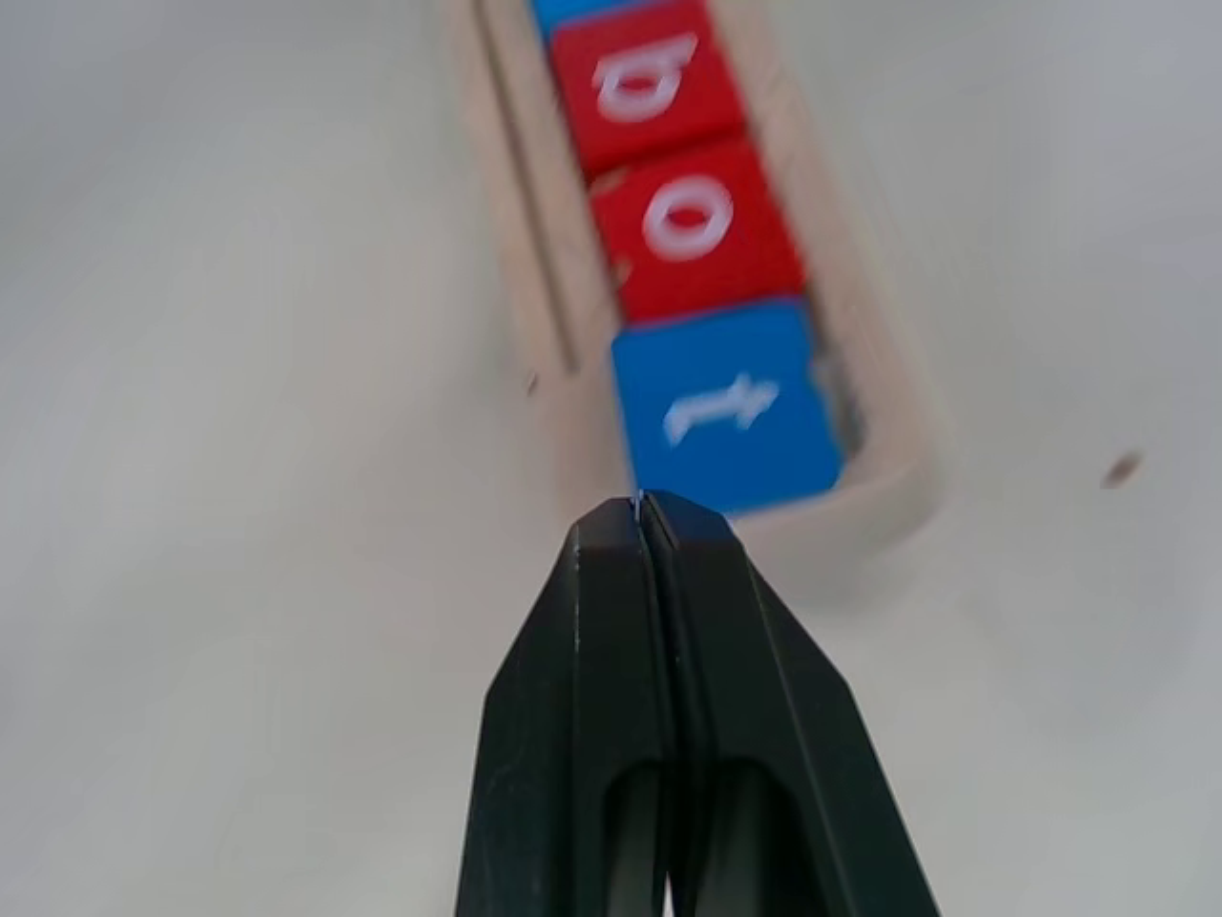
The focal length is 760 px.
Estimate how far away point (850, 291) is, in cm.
12.7
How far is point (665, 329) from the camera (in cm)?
11.8
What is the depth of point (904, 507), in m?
0.118
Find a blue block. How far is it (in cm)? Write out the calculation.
Location: (728, 425)
Edges: (705, 317), (748, 509)
Apparent size = √((748 - 705)² + (509 - 317)²) = 197 px
True size ≈ 3.1 cm
Distance = focal length · true size / apparent size = 760 · 3.1 / 197 = 12.0 cm
